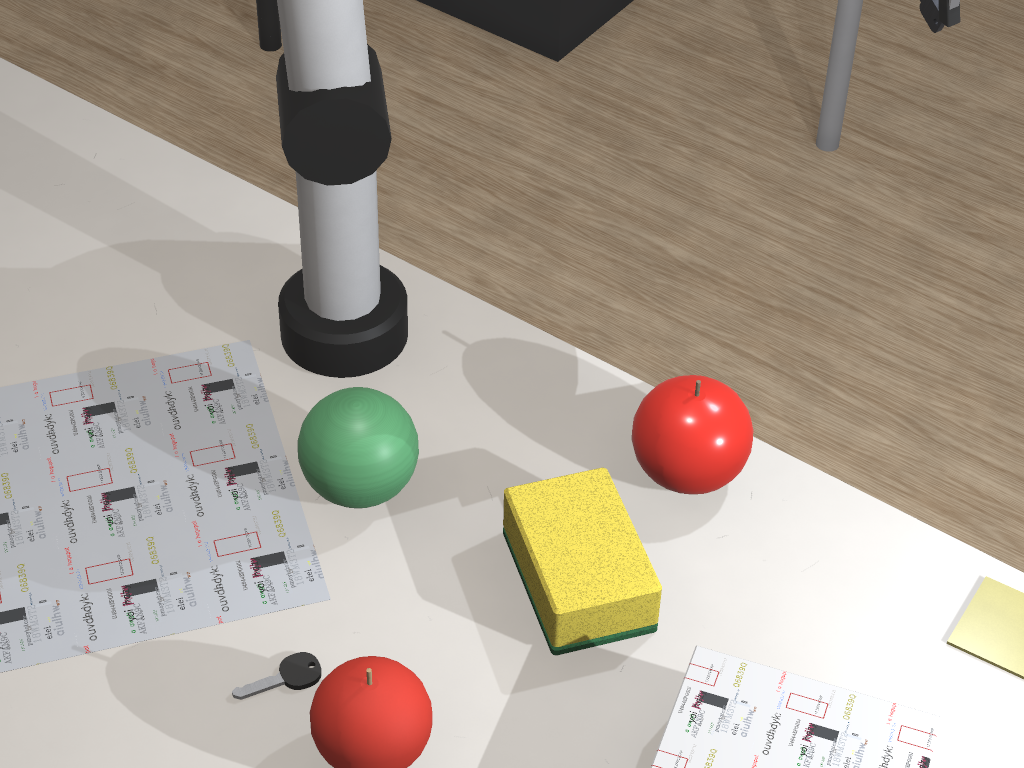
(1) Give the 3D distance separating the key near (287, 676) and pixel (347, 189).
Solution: 27.0 centimetres
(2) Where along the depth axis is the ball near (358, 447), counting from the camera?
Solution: 107.6 centimetres
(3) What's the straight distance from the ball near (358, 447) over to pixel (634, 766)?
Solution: 22.4 centimetres
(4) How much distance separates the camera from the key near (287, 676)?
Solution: 103.4 centimetres
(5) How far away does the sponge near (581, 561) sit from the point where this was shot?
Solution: 105.0 centimetres
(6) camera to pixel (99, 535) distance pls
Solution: 110.4 centimetres
